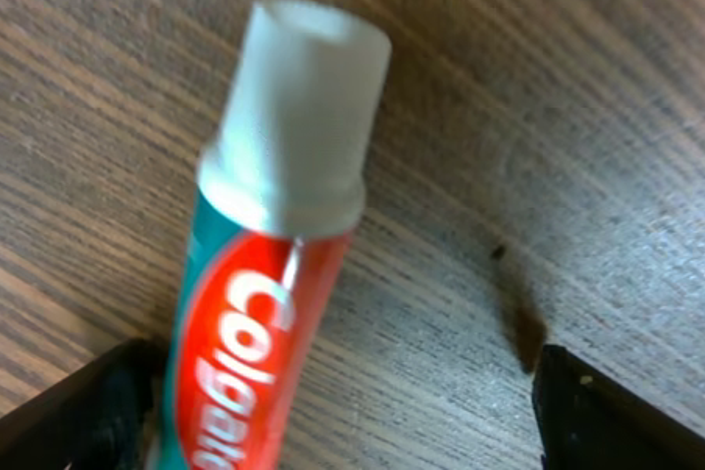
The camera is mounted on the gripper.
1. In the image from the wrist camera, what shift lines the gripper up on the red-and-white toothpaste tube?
0.008 metres left / 0.040 metres up.
